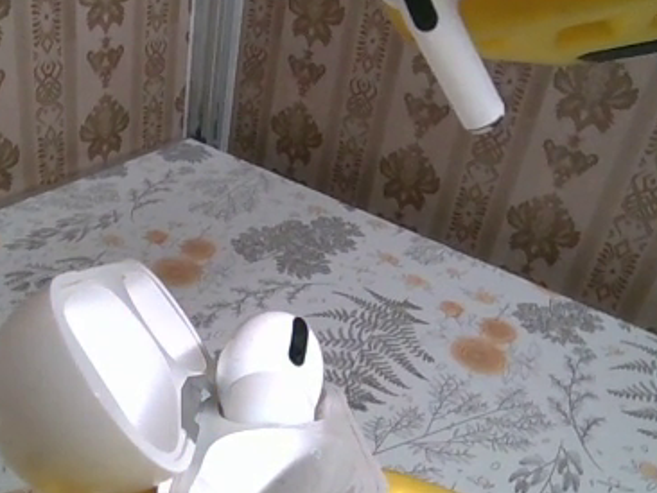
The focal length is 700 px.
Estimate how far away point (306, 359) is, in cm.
9.6
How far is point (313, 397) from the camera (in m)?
0.09
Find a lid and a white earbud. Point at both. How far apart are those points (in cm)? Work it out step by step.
Lid: at (92, 361), depth: about 5.7 cm
White earbud: at (271, 366), depth: about 9.2 cm
Gap across the image: about 1.7 cm
Depth gap = 9.2 - 5.7 = 3.5 cm
Distance = sqrt(gap across the image^2 + depth gap^2) = sqrt(1.7^2 + 3.5^2) = 3.9 cm
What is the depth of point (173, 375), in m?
0.08
